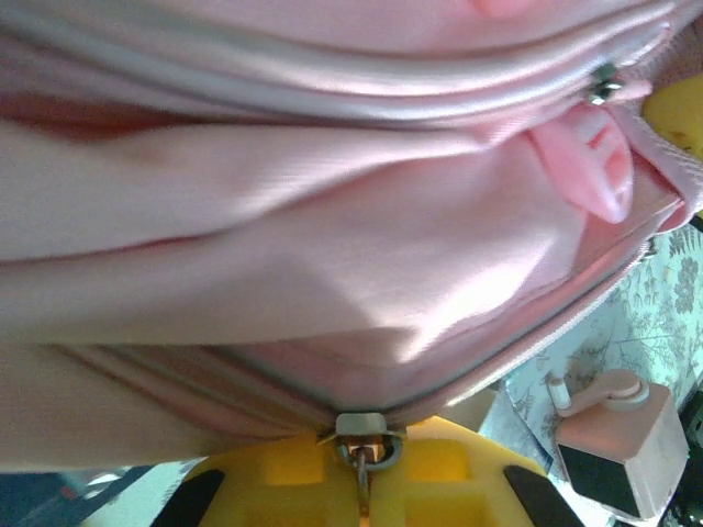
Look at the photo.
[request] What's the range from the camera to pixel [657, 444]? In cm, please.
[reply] around 27.5 cm
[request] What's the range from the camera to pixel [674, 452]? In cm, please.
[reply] around 29.0 cm
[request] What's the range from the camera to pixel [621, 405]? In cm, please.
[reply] around 29.2 cm
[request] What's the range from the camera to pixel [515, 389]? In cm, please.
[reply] around 28.2 cm
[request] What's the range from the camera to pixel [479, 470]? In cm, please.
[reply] around 6.3 cm
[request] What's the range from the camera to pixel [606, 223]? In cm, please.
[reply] around 12.1 cm
